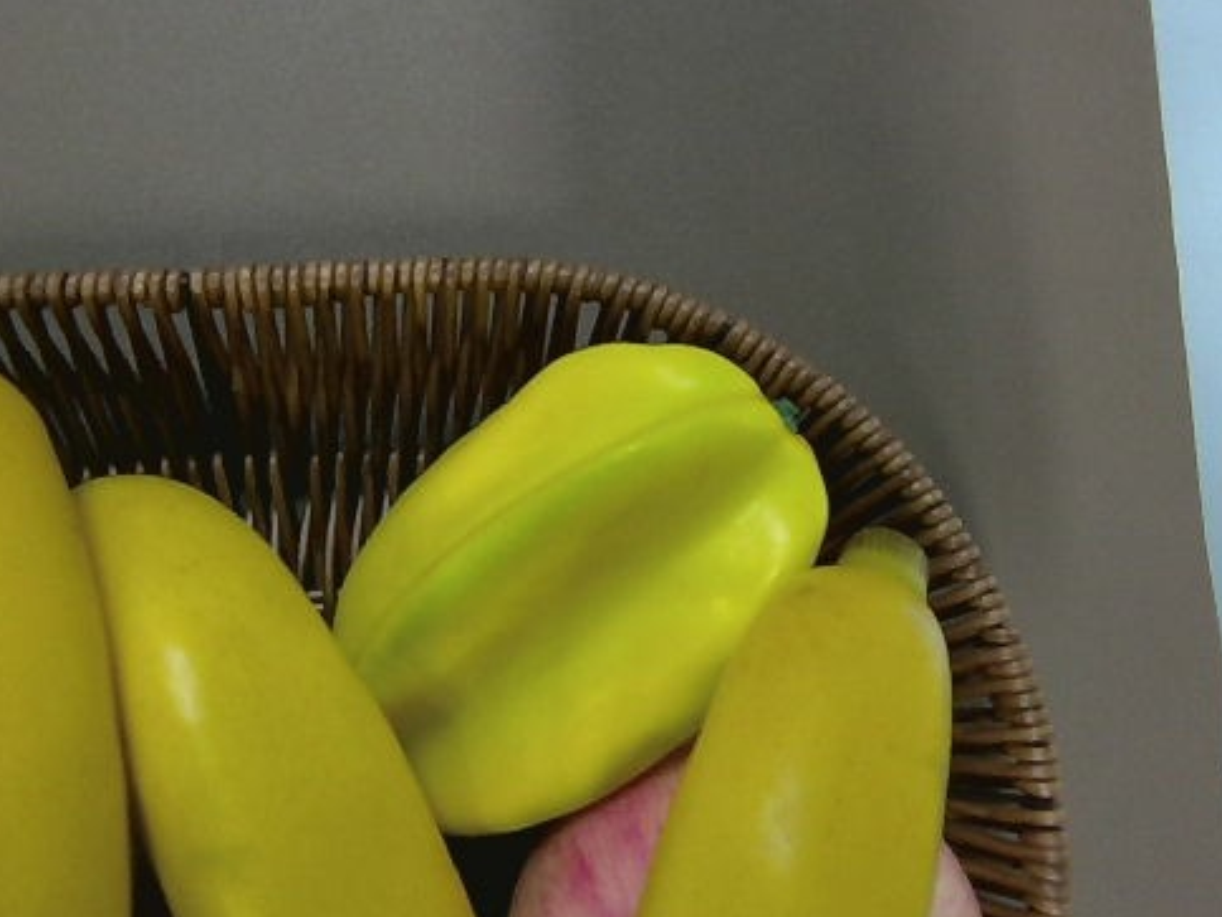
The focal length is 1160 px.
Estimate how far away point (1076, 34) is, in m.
0.29
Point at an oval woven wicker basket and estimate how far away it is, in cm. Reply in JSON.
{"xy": [294, 387], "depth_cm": 24.4}
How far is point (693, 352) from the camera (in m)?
0.21
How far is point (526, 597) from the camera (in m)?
0.19
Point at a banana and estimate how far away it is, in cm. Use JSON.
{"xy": [299, 855], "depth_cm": 16.2}
